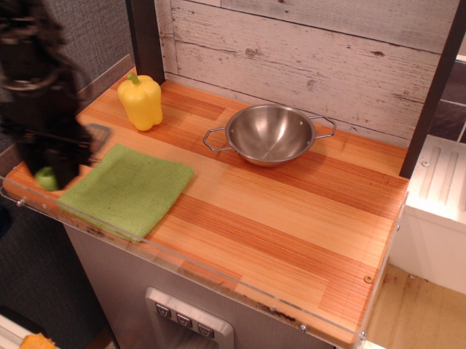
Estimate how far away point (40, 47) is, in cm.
32.2
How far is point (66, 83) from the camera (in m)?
0.358
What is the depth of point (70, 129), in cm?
36.0
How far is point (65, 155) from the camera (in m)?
0.365
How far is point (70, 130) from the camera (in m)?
0.358
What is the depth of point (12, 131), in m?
0.377
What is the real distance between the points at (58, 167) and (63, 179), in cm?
1.4
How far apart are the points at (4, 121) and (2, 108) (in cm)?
1.6
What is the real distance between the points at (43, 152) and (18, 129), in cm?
3.1
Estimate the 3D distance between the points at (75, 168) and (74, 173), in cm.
0.5
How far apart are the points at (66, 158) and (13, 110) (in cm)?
6.3
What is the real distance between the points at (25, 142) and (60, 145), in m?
0.036
